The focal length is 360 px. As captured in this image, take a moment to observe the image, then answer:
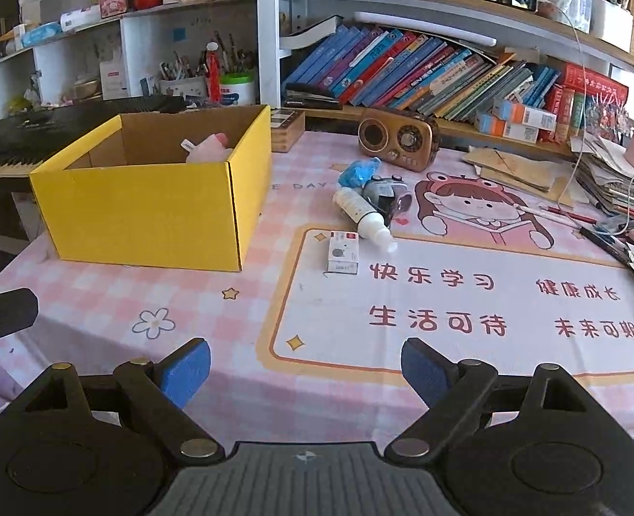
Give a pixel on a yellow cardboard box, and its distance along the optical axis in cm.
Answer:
(148, 216), 31.6 cm

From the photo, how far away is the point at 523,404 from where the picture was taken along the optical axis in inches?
2.65

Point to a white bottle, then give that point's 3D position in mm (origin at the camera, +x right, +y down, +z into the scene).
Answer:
(363, 218), at (51, -43, 393)

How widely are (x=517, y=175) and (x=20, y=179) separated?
100.1cm

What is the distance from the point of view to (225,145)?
0.449 meters

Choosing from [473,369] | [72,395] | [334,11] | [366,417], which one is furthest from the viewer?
[334,11]

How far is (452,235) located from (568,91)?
0.616m

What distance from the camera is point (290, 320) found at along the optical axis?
1.012 feet

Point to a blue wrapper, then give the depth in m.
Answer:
(357,171), 0.433 m

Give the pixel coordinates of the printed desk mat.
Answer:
(461, 294)

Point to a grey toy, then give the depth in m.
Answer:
[382, 190], 0.434 m

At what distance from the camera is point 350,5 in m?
0.737

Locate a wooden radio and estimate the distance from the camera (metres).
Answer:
(398,136), 0.561 metres

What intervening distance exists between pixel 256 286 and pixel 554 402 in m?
0.293

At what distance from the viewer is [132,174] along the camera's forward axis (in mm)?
288

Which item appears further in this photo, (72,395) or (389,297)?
(389,297)

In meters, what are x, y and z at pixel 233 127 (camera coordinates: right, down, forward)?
(-0.114, -0.179, 0.463)

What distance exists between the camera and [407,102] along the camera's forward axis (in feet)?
2.427

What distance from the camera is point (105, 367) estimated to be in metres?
0.262

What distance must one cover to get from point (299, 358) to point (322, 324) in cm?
4.2

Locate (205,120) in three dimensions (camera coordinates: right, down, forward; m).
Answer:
(-0.154, -0.191, 0.459)

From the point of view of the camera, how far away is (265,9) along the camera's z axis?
0.588m

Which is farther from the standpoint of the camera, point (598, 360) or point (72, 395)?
point (598, 360)
